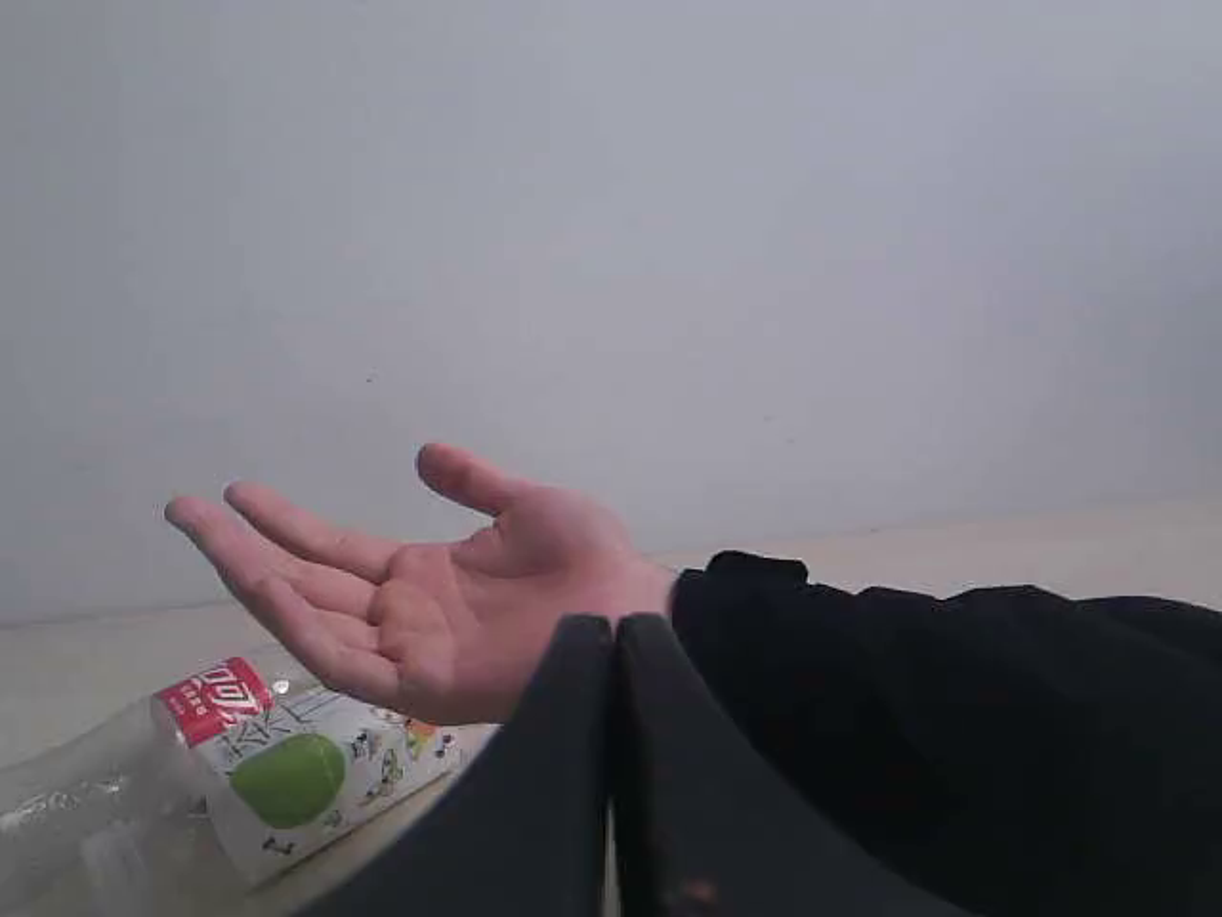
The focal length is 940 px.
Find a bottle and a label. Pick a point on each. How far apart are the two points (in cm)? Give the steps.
Bottle: at (226, 774), depth ≈ 41.9 cm
Label: at (210, 702), depth ≈ 48.8 cm
Difference across the image ≈ 3.8 cm
Depth difference = 48.8 − 41.9 = 6.9 cm
Total distance = √(difference across the image² + depth difference²) = √(3.8² + 6.9²) = 7.9 cm
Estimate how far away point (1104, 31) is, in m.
0.60
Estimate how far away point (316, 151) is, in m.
0.63
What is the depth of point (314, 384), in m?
0.68
